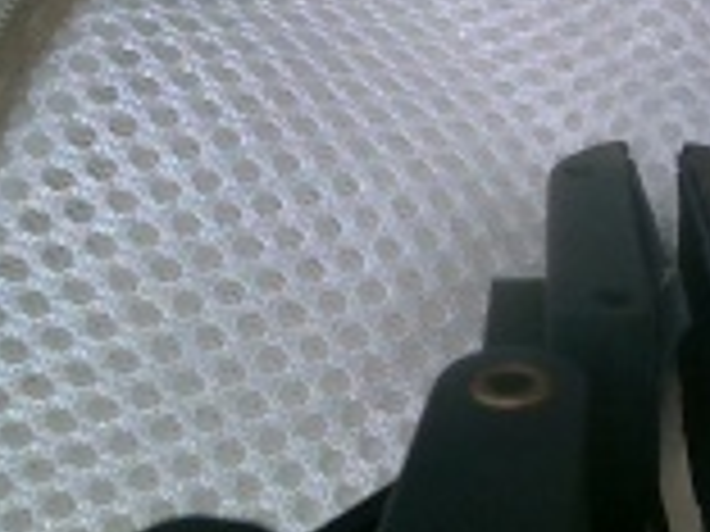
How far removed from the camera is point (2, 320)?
0.11m

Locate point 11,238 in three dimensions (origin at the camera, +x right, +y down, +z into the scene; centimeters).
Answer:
(-3.2, -0.3, 10.4)

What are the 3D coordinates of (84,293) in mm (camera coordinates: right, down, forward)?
(-24, 2, 99)

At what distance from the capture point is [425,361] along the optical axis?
3.71 inches

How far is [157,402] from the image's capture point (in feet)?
0.31

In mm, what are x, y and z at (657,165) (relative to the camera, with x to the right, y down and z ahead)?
(30, -10, 96)

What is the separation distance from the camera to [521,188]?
98mm

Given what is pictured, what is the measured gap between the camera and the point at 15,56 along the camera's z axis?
11.4 cm

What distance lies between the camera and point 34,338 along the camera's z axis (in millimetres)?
101

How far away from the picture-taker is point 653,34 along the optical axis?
102 mm

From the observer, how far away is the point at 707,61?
3.93 inches

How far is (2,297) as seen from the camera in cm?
10.8
